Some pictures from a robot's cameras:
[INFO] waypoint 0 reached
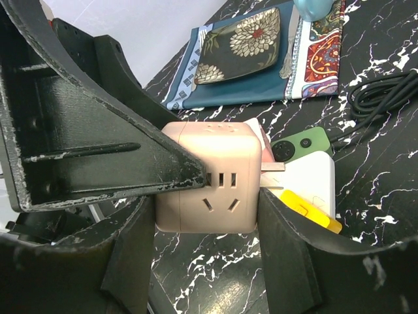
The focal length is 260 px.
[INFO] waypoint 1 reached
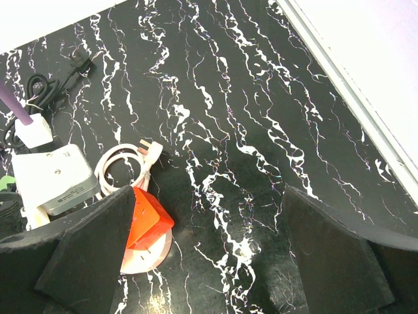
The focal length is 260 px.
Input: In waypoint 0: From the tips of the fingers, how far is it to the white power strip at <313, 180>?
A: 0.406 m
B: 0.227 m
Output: B: 0.227 m
